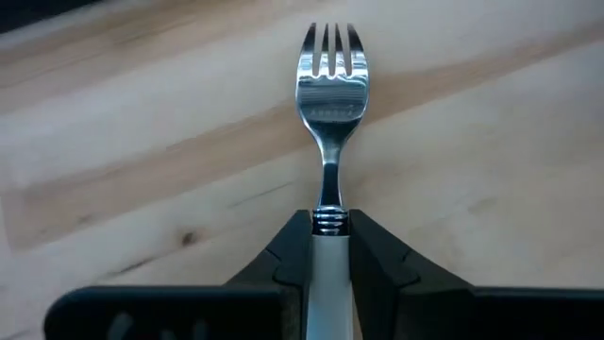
What's the camera's distance to the white-handled fork near (329, 90), in mm? No need to be exact.
Answer:
111 mm
What's the camera's distance to the point at (551, 26), in mm? No need to be exact.
Answer:
131 mm
What's the camera's distance to the point at (247, 108), in mm? No need to be exact.
Answer:
124 mm
What's the camera's distance to the point at (383, 256), in mm? No need to be exact.
Answer:
71 mm
What's the camera's distance to the point at (457, 170), in mm? No need to be exact.
Answer:
119 mm
